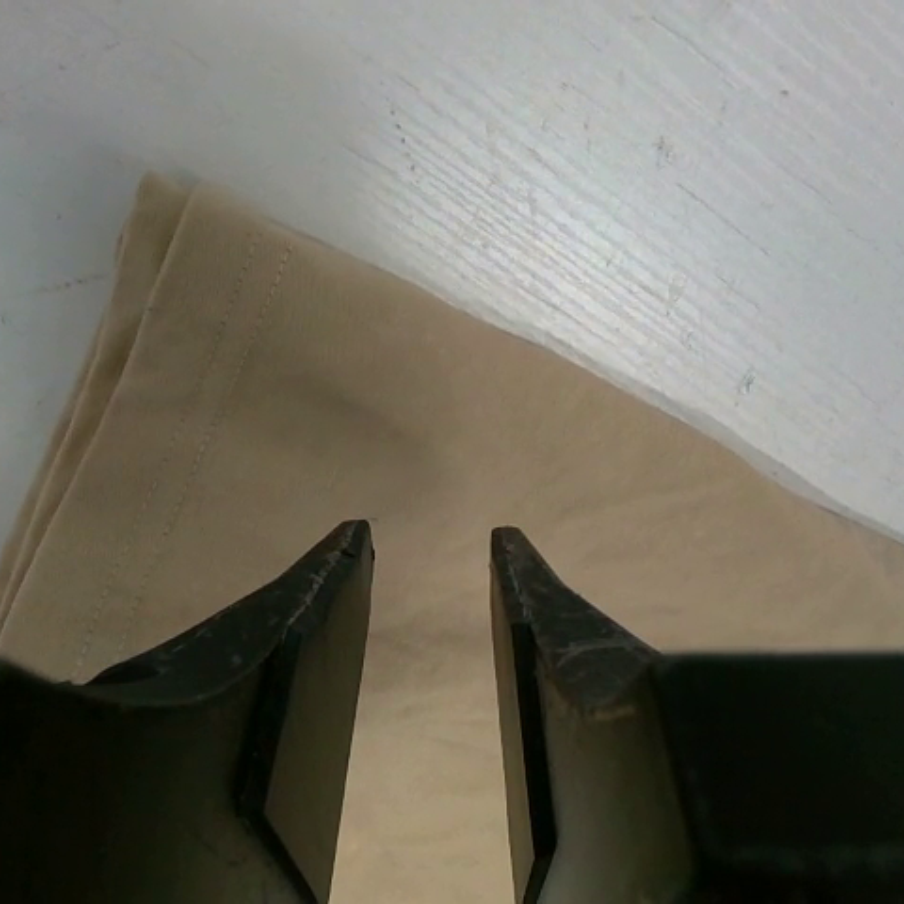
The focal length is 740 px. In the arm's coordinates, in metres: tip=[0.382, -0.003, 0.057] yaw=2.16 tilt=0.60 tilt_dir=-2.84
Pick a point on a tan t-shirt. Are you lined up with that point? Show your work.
Tan t-shirt: at (434, 435)
Where the gripper would land if it went straight down: (404, 477)
Gap right in the image: about 0.007 m
Gap up in the image: about 0.011 m
Image right, in the arm's axes = (cos(yaw), sin(yaw)) = (cos(2.16), sin(2.16)) = (-0.556, 0.831)
Image up, in the arm's axes = (-sin(yaw), cos(yaw)) = (-0.831, -0.556)
Move = gap right * image right + gap up * image up = 0.007 * (-0.556, 0.831) + 0.011 * (-0.831, -0.556) = (-0.013, 0.000) m
Goal = tip + move = (0.382, -0.003) + (-0.013, 0.000) = (0.369, -0.003) m
Distance to move = sqrt((-0.013)^2 + 0.000^2) = 0.013 m
Lined up (within 0.02 m)? 0.013 < 0.02, so yes
